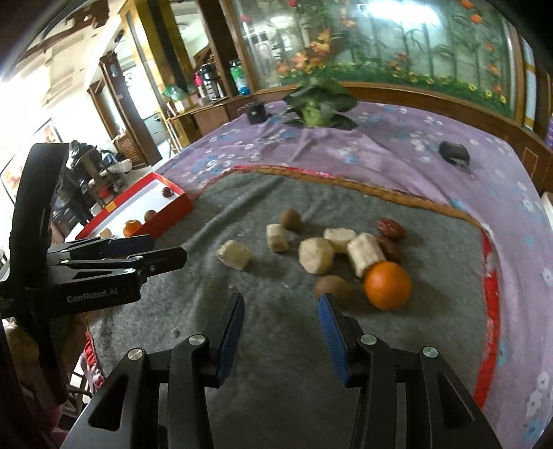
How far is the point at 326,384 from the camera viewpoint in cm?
12.1

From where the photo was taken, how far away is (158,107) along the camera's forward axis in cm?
163.2

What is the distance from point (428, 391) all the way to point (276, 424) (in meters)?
0.109

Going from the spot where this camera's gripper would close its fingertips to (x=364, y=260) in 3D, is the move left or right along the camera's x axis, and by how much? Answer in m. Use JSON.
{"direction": "right", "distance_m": 0.063}

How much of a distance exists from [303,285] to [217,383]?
0.123 metres

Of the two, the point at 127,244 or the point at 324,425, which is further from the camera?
the point at 127,244

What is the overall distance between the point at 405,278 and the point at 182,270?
0.695 feet

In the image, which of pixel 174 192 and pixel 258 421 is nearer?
pixel 258 421

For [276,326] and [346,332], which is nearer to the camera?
[346,332]

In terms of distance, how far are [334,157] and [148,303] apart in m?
0.323

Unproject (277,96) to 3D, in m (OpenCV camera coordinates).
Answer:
(-0.009, -1.039, 1.213)

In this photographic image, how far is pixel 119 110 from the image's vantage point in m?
2.300

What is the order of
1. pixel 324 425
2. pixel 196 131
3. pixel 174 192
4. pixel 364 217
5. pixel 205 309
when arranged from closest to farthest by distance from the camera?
1. pixel 324 425
2. pixel 205 309
3. pixel 364 217
4. pixel 174 192
5. pixel 196 131

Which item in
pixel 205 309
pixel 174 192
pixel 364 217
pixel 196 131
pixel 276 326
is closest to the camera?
pixel 276 326

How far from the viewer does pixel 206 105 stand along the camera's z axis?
4.607ft

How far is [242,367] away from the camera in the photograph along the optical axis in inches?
5.51

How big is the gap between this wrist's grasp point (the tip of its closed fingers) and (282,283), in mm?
53

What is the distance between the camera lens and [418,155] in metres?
0.274

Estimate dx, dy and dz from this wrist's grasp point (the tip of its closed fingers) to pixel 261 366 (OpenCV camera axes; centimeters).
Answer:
(-1.4, 5.2, 0.9)

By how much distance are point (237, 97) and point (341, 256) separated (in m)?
1.658

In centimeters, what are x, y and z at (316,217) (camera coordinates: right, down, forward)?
(3.9, -3.0, 22.4)

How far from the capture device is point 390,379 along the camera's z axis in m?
0.053

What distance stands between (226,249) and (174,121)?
2266mm

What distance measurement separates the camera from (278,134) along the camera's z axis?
430mm

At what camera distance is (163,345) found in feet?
0.536

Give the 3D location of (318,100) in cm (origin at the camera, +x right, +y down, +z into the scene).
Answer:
(7.8, -29.1, 34.8)

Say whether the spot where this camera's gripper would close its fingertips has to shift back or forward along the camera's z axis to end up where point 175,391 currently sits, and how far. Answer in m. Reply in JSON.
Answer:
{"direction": "back", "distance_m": 0.082}
